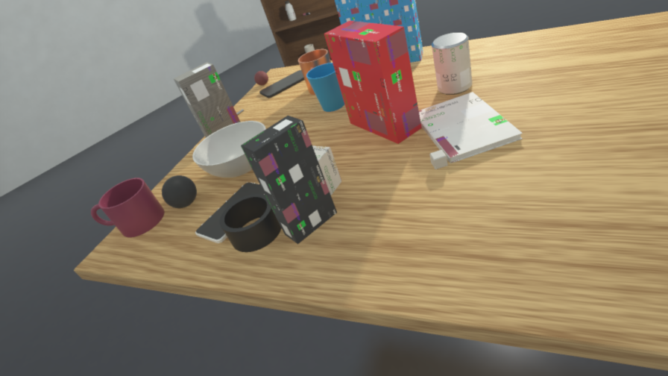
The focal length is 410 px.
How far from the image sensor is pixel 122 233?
81.2 centimetres

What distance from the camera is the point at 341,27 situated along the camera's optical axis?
2.605 feet

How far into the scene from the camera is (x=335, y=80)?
943mm

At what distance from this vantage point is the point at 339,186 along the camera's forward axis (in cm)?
74.4

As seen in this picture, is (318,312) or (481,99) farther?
(481,99)

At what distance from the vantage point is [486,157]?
0.69 m

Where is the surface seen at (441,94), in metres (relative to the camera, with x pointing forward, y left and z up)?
(0.904, -0.238, 0.207)

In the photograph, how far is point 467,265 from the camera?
532 millimetres

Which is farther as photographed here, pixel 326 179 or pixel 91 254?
pixel 91 254

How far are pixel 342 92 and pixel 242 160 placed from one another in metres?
0.25

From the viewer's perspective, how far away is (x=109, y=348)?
1722mm

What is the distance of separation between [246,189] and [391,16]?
0.57 meters

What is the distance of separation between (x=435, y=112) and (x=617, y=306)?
49.1 cm

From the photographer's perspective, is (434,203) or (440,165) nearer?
(434,203)

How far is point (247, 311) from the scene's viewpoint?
1.66 m

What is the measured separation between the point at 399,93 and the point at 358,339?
97.3 cm

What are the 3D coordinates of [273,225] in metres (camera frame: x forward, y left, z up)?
(0.675, 0.099, -0.062)
